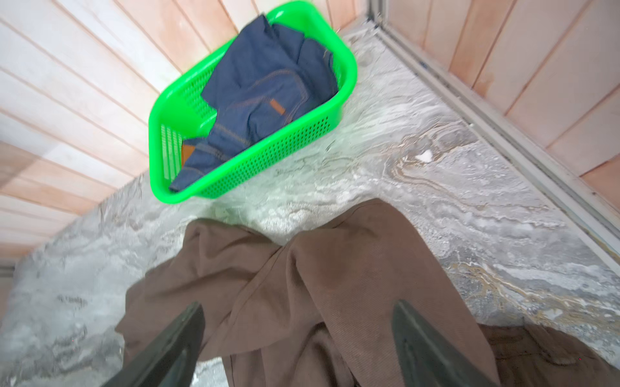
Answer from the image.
Q1. How far does the surface at [530, 117] lie from the point of view of this shot?
A. 194 mm
B. 310 mm
A1. B

Q2. Of the two, the surface at [529, 355] and the surface at [530, 166], which is closest to the camera?
A. the surface at [529, 355]
B. the surface at [530, 166]
A2. A

Q3. Depth reading at the surface at [266, 268]?
A. 304 mm
B. 156 mm
C. 80 mm
A3. A

